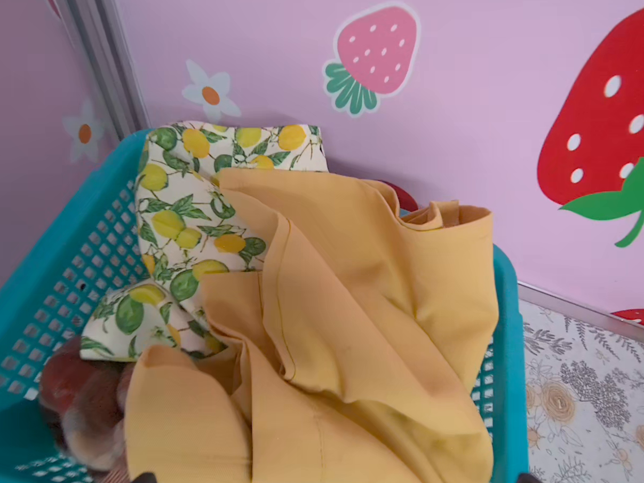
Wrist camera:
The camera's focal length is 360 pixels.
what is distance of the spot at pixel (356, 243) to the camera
11.9 inches
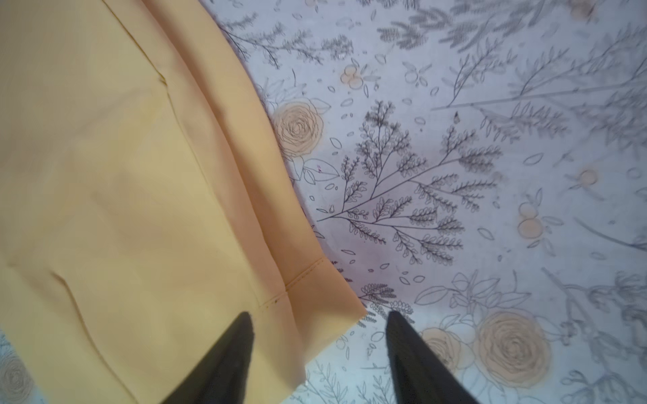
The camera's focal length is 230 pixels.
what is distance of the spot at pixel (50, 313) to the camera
5.6 inches
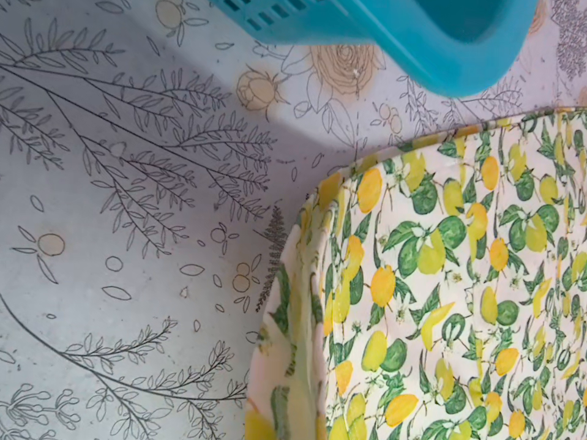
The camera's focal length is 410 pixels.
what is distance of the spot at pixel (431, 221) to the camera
9.7 inches
